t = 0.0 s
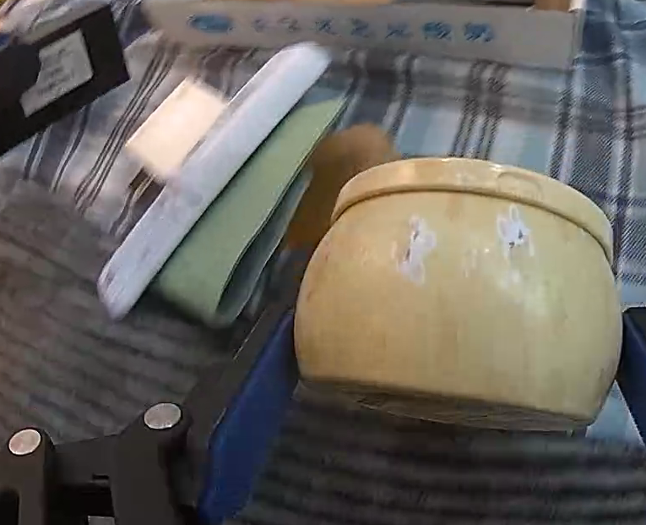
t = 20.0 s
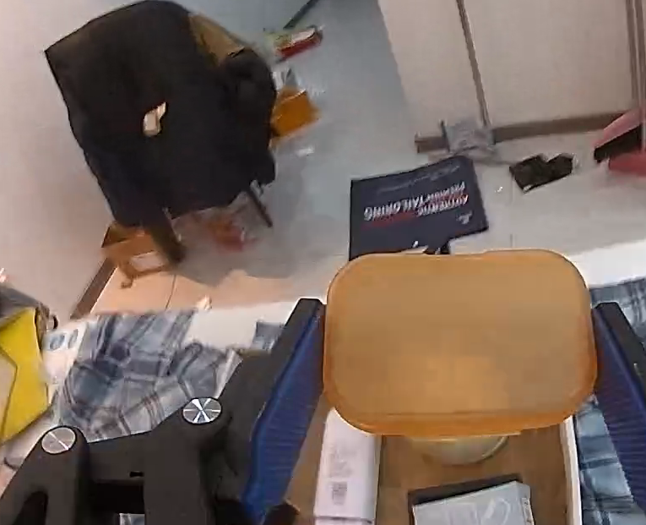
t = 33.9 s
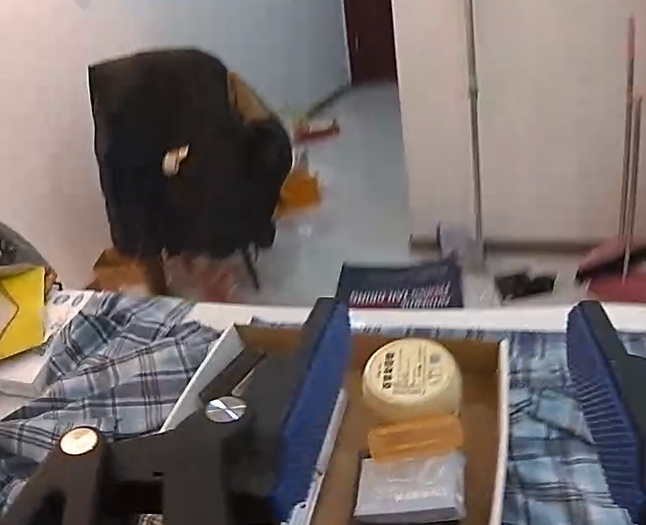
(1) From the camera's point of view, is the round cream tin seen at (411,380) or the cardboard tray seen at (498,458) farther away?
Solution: the round cream tin
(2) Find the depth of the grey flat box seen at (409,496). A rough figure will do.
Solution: 29 centimeters
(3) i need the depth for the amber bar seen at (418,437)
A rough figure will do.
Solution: 31 centimeters
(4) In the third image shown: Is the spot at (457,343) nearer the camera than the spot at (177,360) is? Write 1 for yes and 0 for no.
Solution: 1
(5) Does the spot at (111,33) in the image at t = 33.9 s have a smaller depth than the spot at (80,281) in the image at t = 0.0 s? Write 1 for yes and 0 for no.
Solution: 0
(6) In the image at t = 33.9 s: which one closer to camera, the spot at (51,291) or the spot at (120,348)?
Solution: the spot at (120,348)
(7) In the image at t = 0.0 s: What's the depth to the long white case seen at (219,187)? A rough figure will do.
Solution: 20 centimeters
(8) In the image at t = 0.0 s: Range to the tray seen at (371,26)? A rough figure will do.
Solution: 22 centimeters
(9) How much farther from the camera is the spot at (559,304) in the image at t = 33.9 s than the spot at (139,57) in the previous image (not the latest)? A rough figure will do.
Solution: 22 centimeters
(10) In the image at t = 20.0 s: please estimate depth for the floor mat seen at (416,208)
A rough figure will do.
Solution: 163 centimeters
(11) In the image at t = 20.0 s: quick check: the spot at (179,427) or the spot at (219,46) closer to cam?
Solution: the spot at (179,427)
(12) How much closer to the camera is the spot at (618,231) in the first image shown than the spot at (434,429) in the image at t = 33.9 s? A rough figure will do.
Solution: 14 centimeters
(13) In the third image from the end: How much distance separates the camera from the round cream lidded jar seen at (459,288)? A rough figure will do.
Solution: 9 centimeters
